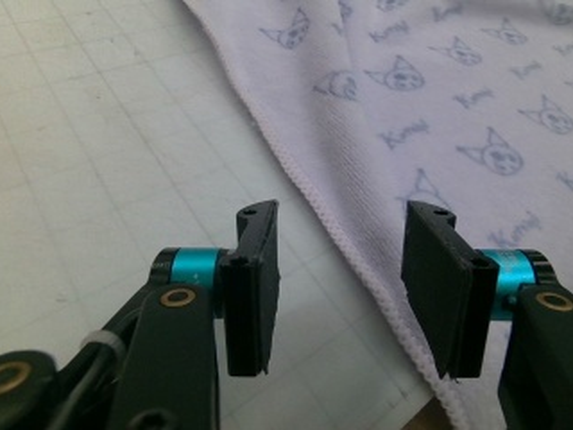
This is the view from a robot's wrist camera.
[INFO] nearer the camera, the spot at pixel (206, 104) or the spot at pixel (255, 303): the spot at pixel (255, 303)
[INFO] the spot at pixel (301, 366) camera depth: 0.11 meters
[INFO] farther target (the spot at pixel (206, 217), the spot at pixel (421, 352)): the spot at pixel (206, 217)
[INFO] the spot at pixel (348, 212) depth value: 0.13 meters
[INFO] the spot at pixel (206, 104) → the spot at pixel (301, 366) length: 0.11 meters
